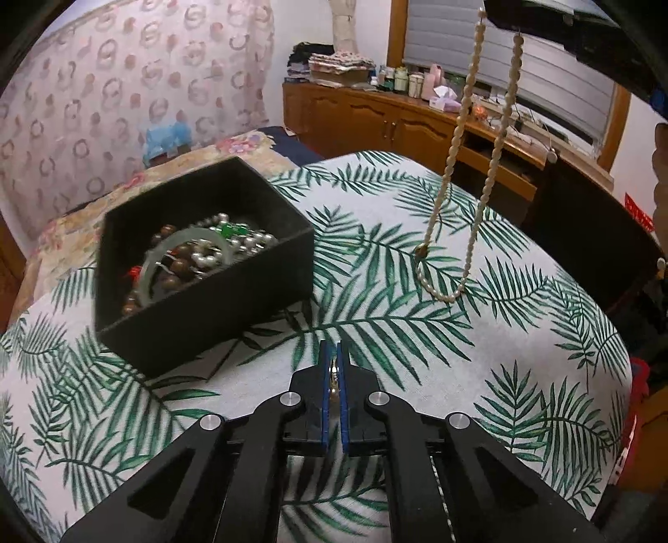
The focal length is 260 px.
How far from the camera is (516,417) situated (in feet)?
0.391

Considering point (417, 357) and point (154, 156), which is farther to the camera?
point (154, 156)

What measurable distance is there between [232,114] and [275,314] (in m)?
1.994

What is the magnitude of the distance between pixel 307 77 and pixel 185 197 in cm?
188.3

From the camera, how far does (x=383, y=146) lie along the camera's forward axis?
4.077 ft

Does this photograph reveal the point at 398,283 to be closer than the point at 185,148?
Yes

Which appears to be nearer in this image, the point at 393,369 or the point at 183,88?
the point at 393,369

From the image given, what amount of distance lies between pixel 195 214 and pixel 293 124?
6.628ft

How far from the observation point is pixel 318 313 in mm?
165

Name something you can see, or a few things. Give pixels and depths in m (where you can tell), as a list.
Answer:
- small gold pearl ring [333, 370]
- palm-leaf cloth [418, 334]: 0.158 m
- necklace [464, 180]
- black open box [201, 293]: 0.109 m
- pale green bangle [184, 259]
- wooden cabinet [398, 124]: 1.094 m

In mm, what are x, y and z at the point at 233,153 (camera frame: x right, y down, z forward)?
(-466, -607, 1018)

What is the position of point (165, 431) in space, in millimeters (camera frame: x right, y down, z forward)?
(-96, 84, 105)

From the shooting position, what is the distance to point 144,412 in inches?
4.29

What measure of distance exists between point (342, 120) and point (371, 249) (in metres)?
1.525

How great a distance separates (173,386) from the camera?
123mm

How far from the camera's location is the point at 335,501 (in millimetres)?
94

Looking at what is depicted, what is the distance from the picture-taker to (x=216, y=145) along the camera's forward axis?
3.536 feet

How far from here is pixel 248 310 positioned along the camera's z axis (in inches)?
5.56
